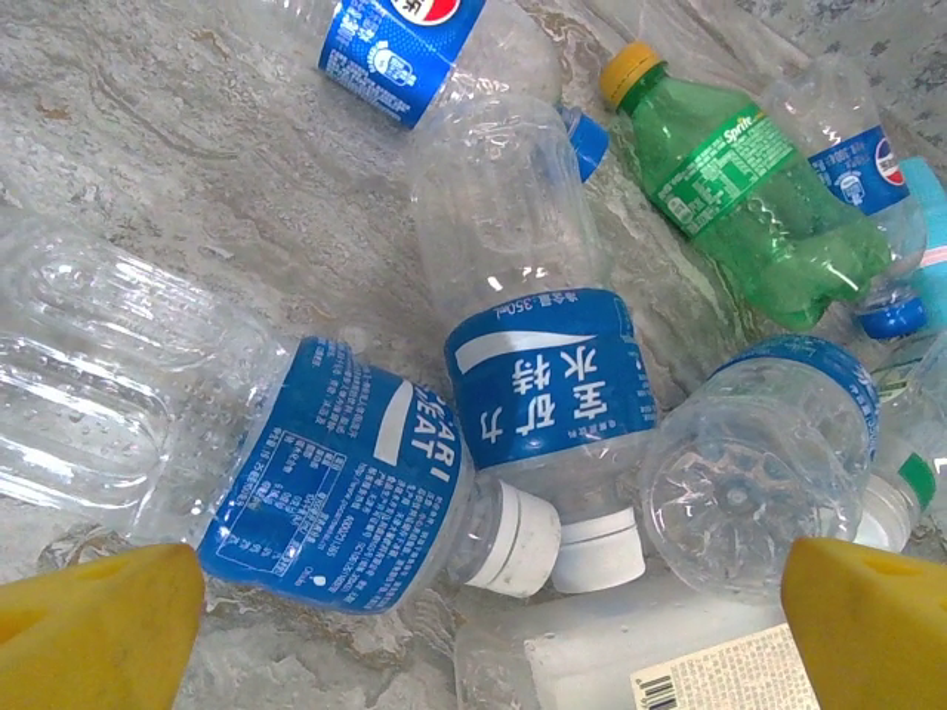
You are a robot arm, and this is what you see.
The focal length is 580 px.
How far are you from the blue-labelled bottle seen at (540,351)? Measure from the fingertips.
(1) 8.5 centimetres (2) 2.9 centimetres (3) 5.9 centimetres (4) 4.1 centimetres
1
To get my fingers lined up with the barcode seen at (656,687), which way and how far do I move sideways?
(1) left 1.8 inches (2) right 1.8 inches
2
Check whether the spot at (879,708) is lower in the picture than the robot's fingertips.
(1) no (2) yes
2
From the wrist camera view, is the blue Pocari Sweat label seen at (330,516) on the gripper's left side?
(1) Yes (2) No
1
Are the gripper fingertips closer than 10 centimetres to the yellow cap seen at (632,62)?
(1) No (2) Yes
1
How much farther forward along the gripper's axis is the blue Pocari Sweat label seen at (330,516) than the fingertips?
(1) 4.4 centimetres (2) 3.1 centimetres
2
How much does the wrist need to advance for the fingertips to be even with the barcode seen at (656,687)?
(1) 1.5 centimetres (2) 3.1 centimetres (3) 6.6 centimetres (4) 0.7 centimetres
2
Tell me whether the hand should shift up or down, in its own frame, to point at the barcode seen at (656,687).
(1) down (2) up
1
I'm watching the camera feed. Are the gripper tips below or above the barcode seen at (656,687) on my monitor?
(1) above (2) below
1
